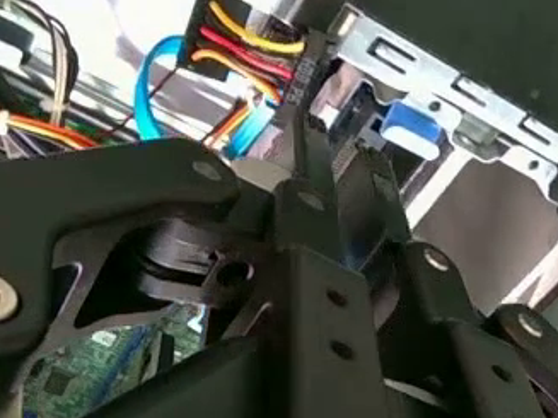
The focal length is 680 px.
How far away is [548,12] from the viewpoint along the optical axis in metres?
0.156

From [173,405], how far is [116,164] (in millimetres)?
42

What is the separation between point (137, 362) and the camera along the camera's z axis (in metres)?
0.391

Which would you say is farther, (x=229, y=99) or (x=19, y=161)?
(x=229, y=99)

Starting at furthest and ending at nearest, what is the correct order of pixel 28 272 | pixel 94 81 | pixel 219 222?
pixel 94 81
pixel 219 222
pixel 28 272

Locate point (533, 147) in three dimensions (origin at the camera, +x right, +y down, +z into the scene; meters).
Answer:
(0.068, -0.016, 0.180)

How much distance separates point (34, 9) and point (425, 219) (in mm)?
205

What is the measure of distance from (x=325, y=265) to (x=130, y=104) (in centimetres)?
28.0

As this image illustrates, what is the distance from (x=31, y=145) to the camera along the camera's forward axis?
0.277 meters

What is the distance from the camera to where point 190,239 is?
10.9 cm

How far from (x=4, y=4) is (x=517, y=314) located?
10.02 inches

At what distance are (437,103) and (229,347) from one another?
0.397 feet

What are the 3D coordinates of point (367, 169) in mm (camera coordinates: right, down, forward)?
(20, -9, 152)

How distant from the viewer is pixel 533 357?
112 mm

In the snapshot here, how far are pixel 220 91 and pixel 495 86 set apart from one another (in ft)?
0.668

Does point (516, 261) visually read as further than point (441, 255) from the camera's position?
Yes

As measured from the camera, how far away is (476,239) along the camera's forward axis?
11.20 inches

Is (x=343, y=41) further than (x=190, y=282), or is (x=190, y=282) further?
(x=343, y=41)

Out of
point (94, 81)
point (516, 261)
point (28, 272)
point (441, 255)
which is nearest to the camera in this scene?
point (28, 272)

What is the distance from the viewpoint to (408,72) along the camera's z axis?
0.552 ft

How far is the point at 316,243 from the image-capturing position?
0.358ft

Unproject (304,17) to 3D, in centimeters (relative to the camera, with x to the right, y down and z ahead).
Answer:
(0.6, -4.6, 16.3)

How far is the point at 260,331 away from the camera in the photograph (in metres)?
0.092
